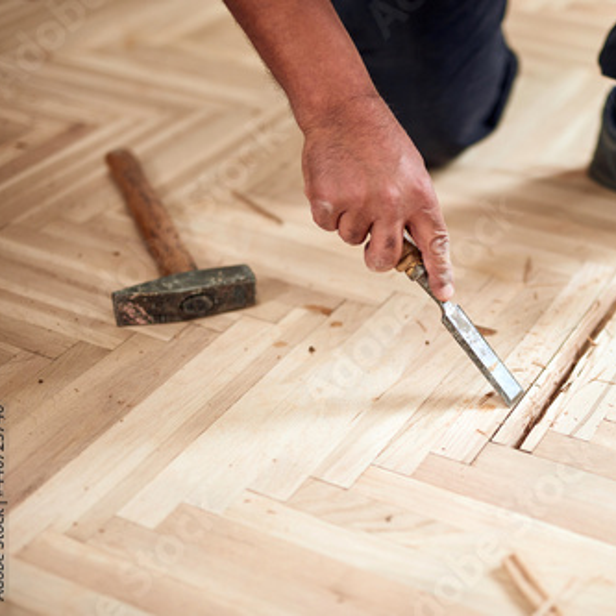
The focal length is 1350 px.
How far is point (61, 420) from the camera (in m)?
1.037
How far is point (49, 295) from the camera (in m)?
1.175
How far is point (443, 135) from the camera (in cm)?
137.0
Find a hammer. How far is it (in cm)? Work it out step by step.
Position in the image: (171, 261)
Edges: (106, 156), (202, 315)
Size in the image = sqrt((202 - 106)**2 + (315 - 156)**2) = 186 px
Physical size ~ 15.7 cm
Depth = focal length * physical size / size in the image = 1350 * 15.7 / 186 = 114.0 cm
